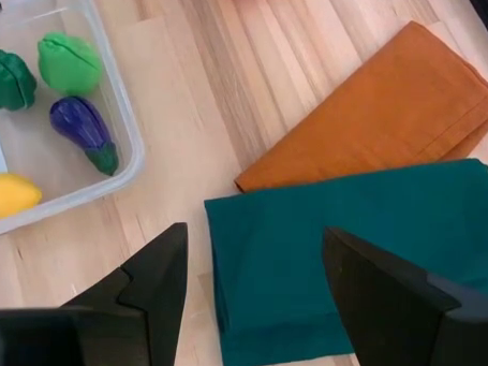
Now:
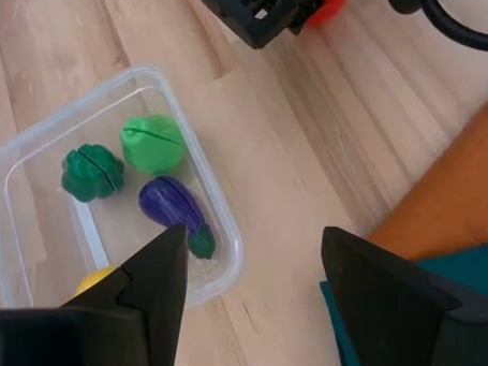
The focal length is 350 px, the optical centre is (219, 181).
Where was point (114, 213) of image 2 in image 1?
[20, 127]
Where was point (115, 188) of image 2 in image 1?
[25, 102]
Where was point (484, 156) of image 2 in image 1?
[336, 116]
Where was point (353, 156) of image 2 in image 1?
[244, 104]
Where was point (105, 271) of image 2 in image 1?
[7, 173]
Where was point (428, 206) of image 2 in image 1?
[293, 148]
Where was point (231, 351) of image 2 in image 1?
[122, 255]
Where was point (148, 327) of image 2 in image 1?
on the gripper
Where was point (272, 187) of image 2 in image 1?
[175, 121]
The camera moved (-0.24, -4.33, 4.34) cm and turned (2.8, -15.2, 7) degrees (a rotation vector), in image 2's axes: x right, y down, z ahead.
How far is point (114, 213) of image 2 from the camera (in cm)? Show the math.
Match in image 1: (20, 127)
Lens distortion: small
With the camera's turn undone = (20, 127) rotated by (-2.8, 15.2, -7) degrees = (126, 166)
Shift in y = 166 - 213 = -47 px
Pixels from centre = 166 - 181 = -15 px
Depth = (focal length · move down - pixels from centre · move ahead) / shift = (350 · (-4.33) - (-15) · 4.34) / (-47) = (-1515.5 - (-65.1)) / (-47) = -1450.4 / (-47) = 30.9 cm
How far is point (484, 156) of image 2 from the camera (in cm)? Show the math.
Match in image 1: (336, 116)
Lens distortion: small
With the camera's turn undone = (336, 116) rotated by (-2.8, 15.2, -7) degrees = (441, 104)
Shift in y = 104 - 156 = -52 px
Pixels from centre = 104 - 181 = -77 px
Depth = (focal length · move down - pixels from centre · move ahead) / shift = (350 · (-4.33) - (-77) · 4.34) / (-52) = (-1515.5 - (-334.18)) / (-52) = -1181.32 / (-52) = 22.7 cm
